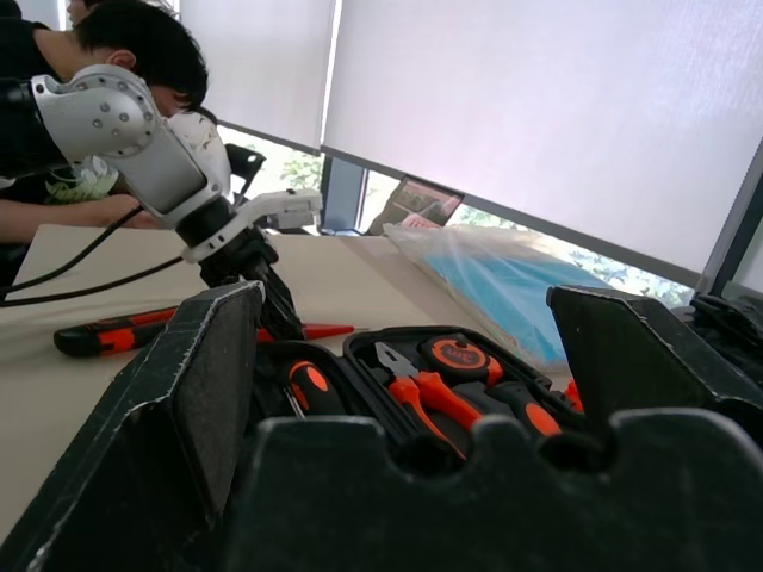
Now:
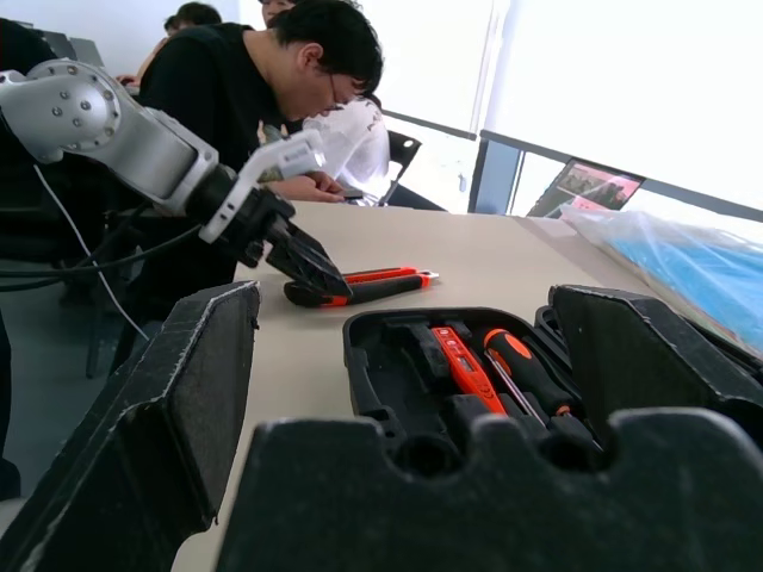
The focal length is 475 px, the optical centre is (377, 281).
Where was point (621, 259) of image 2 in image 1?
[433, 275]
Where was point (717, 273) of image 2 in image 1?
[511, 285]
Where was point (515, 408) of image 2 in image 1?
hidden
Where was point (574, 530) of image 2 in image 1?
on the gripper
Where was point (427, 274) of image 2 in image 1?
hidden
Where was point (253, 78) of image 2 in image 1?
hidden
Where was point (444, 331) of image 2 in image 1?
hidden
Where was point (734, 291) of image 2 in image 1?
[522, 301]
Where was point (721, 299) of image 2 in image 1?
[510, 310]
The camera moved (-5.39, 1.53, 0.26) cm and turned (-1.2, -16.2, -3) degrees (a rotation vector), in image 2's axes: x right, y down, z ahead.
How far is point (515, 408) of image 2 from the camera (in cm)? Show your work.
Same point in image 1: hidden, so can't triangulate
Depth ≈ 27.1 cm
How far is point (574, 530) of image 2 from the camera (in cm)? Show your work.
Same point in image 1: it moves with the camera, so can't triangulate
Depth ≈ 4.0 cm
